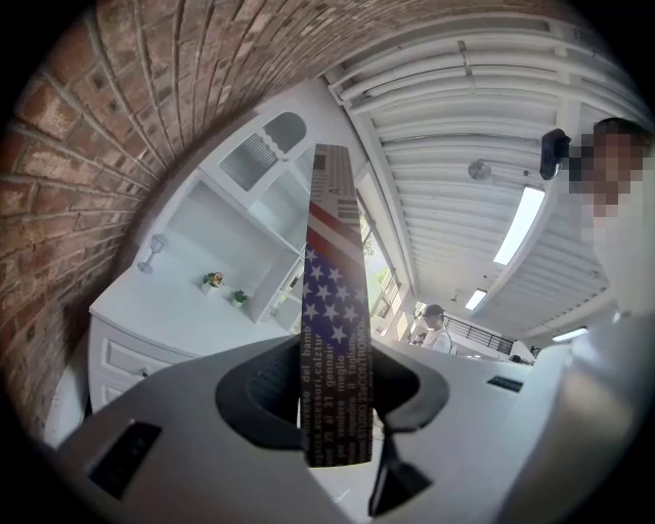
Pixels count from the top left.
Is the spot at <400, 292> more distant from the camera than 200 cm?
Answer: Yes.
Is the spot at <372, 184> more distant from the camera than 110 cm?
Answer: Yes.
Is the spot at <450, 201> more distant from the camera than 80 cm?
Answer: Yes.
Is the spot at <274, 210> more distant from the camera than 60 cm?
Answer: Yes.
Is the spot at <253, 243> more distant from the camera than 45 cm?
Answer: Yes.
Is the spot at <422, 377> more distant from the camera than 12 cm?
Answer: No.
